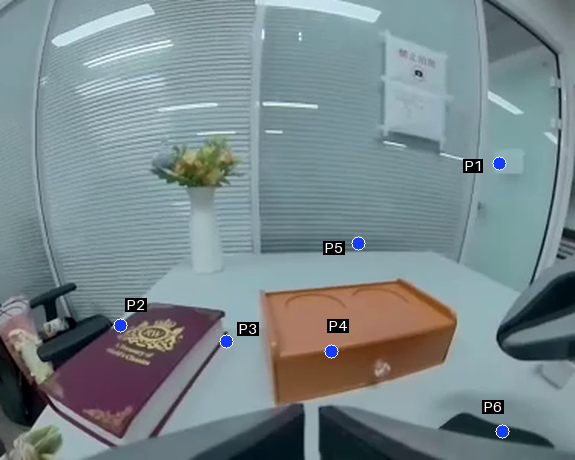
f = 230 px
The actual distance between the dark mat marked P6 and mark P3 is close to 39 cm.
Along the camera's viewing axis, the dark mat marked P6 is 12 cm out.
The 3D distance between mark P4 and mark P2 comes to 31 cm.
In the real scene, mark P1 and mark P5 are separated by 181 cm, point to point.
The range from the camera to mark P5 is 105 cm.
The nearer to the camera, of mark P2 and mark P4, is mark P4.
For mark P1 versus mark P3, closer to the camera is mark P3.
